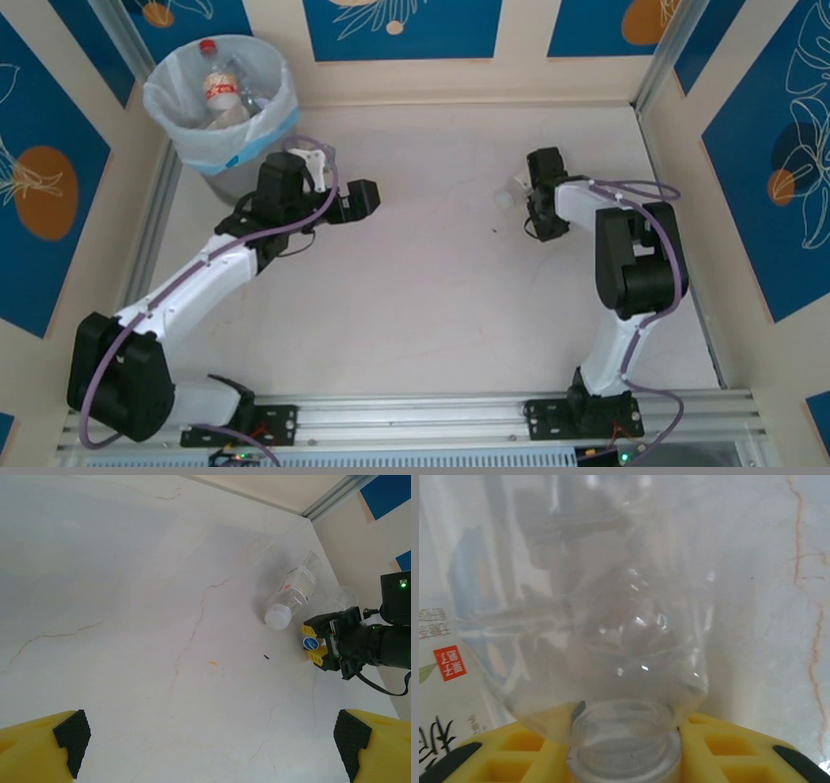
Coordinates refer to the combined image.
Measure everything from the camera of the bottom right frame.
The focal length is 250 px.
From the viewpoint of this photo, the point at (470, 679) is 10.7 centimetres away.
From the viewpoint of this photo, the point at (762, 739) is 6.7 centimetres away.
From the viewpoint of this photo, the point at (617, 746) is 6.4 centimetres away.
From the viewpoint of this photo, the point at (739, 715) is 8.6 centimetres away.
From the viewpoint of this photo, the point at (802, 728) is 8.0 centimetres away.
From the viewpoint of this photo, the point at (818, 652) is 7.6 centimetres away.
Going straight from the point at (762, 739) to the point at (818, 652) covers 3.3 centimetres.
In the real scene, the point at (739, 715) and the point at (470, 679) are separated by 10.8 centimetres, point to point.
